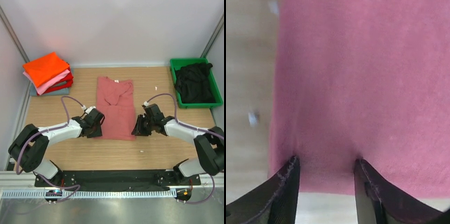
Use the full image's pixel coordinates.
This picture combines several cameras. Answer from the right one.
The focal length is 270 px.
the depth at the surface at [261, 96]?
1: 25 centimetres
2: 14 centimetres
2
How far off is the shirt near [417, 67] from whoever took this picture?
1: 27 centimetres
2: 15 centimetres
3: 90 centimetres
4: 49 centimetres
2
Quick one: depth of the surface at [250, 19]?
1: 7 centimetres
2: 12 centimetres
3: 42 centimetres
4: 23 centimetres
2
